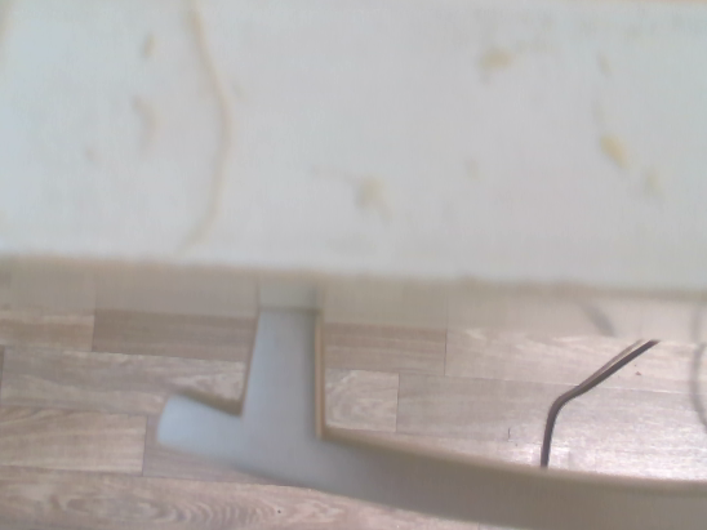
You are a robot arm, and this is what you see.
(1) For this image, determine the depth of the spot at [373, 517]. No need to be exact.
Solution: 86cm
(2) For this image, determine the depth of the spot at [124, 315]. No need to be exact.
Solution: 88cm
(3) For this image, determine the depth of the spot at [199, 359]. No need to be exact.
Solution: 88cm
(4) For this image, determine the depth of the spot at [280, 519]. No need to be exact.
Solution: 86cm
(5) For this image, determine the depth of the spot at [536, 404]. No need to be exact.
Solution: 87cm
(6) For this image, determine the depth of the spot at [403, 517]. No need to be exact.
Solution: 86cm
